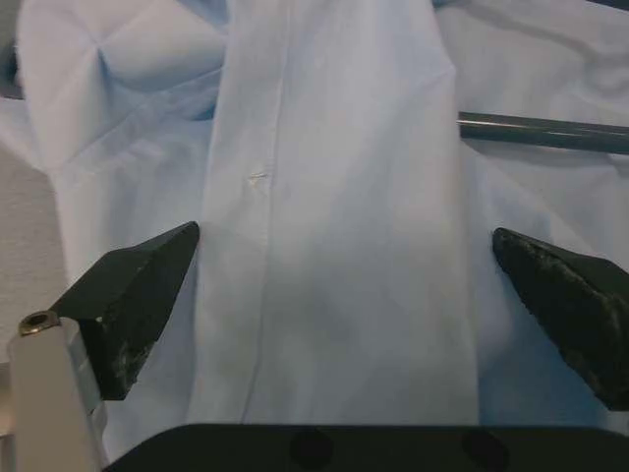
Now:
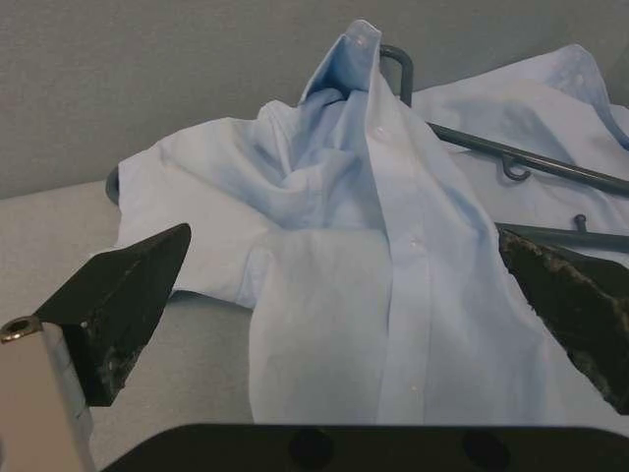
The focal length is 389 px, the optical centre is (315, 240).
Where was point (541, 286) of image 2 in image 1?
on the gripper
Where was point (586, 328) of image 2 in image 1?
on the gripper
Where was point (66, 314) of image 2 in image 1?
on the gripper
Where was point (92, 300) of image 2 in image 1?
on the gripper
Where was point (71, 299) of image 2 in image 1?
on the gripper
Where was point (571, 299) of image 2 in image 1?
on the gripper
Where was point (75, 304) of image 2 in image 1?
on the gripper
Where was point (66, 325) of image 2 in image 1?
on the gripper
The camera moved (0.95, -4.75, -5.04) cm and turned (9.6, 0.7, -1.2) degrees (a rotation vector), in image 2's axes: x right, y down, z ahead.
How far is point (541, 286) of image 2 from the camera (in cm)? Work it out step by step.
In image 1: it moves with the camera, so can't triangulate
Depth ≈ 10.3 cm
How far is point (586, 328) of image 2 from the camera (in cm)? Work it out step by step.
In image 1: it moves with the camera, so can't triangulate
Depth ≈ 8.8 cm
